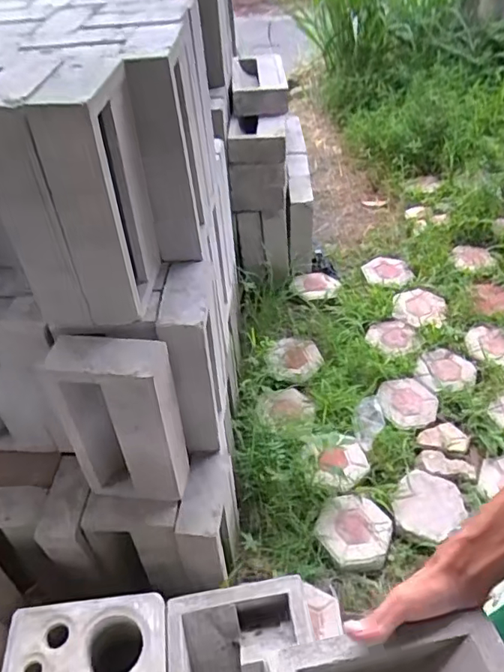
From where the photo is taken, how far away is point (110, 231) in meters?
0.884

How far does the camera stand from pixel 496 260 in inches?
87.16

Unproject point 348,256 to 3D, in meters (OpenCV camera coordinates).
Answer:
(0.434, -0.360, 2.387)

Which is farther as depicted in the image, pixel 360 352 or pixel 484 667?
pixel 360 352

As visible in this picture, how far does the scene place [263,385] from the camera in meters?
1.720

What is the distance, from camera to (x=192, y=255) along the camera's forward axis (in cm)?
124.3

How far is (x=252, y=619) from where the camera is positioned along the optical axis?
0.777 metres

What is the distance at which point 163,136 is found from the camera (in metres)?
0.991

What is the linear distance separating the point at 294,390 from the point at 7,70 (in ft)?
3.987

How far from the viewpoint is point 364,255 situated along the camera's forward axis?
237.5 centimetres

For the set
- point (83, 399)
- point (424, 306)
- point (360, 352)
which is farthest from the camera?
point (424, 306)

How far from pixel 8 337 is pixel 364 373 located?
1.176 m

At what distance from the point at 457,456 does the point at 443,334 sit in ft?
1.652

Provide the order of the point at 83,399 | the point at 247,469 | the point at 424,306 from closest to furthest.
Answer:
the point at 83,399 → the point at 247,469 → the point at 424,306

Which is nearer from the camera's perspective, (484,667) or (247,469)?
(484,667)

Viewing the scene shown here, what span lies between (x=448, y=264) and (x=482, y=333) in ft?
1.333

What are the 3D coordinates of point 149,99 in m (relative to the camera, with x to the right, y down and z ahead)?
(-0.170, -0.394, 0.882)

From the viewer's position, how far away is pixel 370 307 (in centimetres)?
203.0

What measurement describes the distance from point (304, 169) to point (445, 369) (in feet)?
3.273

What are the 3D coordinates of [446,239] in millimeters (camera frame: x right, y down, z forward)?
(847, -419, 2305)

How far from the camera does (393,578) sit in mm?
1362

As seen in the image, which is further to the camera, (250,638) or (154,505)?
(154,505)

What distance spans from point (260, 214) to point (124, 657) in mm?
1552
